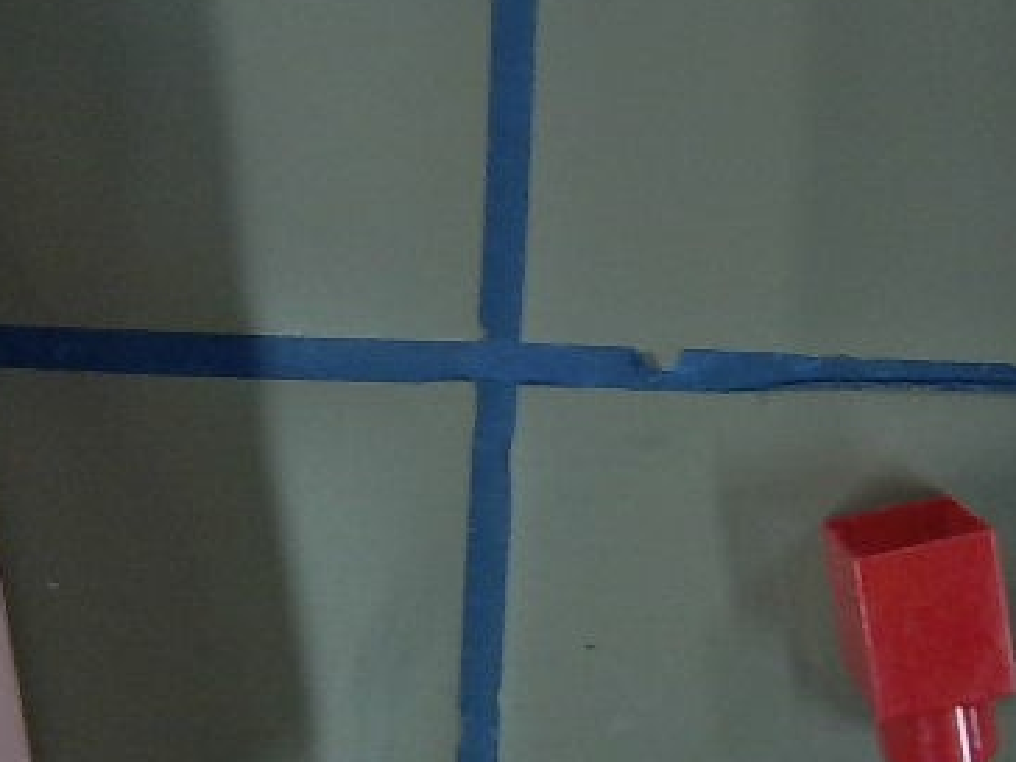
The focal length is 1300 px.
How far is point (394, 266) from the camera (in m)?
0.294
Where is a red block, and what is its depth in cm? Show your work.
Pixel: (914, 565)
Edges: (843, 655), (1008, 628)
Size in the image = √((1008 - 843)² + (655 - 628)²) = 167 px
Actual size ≈ 3.6 cm
Depth = focal length × actual size / size in the image = 1300 × 3.6 / 167 = 28.0 cm
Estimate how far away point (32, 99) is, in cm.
28.9
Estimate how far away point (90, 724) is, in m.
0.306
